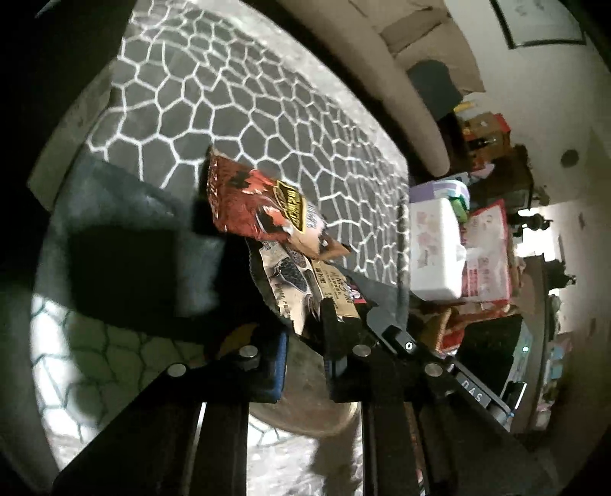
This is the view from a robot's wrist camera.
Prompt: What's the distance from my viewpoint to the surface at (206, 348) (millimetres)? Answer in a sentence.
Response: Along the camera's viewing axis, the surface at (206, 348) is 141 millimetres out.

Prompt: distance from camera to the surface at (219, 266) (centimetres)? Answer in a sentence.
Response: The depth of the surface at (219, 266) is 15.9 centimetres.

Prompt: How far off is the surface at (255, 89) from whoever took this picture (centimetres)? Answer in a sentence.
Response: The surface at (255, 89) lies at roughly 20.2 centimetres from the camera.

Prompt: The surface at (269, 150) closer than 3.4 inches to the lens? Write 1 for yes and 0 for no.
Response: 0

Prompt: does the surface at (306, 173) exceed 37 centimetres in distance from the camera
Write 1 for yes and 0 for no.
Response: 0

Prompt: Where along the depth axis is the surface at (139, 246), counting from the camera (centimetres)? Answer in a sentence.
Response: The surface at (139, 246) appears at a camera distance of 12.0 centimetres.

